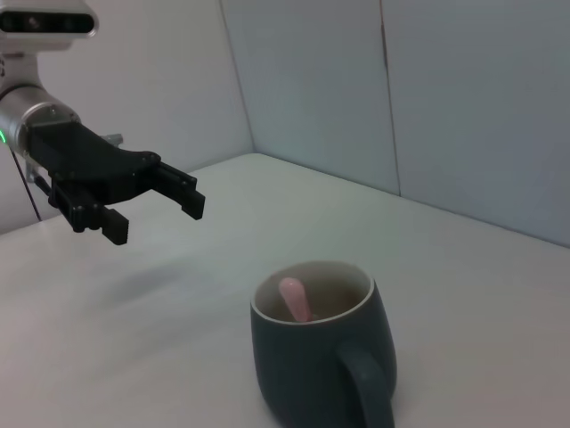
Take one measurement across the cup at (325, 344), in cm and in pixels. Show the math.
Actual size ≈ 8.8 cm
Edges: (253, 344), (393, 344)
Apparent size = 393 - 253 = 140 px
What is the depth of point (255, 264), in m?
0.574
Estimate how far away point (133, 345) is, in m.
0.472
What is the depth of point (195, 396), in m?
0.397
